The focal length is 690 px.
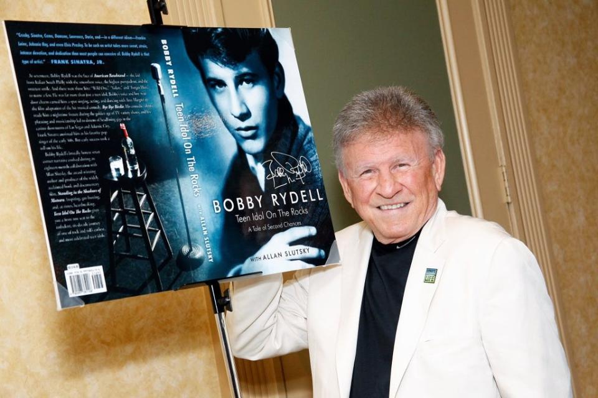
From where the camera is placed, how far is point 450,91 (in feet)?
8.15

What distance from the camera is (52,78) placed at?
125 centimetres

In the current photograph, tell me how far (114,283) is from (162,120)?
0.33 metres

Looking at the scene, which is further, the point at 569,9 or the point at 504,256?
the point at 569,9

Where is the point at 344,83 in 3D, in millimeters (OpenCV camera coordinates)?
(143, -365, 2189)

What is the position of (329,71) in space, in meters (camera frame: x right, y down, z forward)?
(0.10, -0.40, 2.17)

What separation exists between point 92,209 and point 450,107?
1574mm

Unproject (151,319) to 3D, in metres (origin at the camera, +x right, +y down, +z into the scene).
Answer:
(-0.39, 0.32, 1.82)

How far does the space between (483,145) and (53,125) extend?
1.72 meters

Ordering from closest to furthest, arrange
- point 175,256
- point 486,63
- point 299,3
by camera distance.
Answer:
point 175,256 < point 299,3 < point 486,63

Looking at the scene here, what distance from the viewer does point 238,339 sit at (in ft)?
5.39

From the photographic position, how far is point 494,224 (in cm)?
153

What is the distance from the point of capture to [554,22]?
2.91 meters

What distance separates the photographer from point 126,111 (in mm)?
1300

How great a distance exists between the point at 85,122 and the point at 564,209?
2.15 metres

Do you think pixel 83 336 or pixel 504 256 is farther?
pixel 83 336

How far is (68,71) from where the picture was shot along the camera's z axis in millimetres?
1262

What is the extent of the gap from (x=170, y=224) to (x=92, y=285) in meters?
0.19

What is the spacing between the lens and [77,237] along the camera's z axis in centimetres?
121

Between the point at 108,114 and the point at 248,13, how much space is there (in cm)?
86

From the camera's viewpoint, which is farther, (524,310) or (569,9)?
(569,9)

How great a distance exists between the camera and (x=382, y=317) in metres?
1.54

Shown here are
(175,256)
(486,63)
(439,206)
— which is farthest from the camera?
(486,63)
